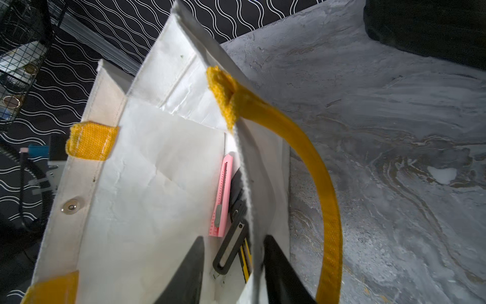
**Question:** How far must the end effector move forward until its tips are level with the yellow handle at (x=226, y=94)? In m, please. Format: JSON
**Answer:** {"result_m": 0.020}

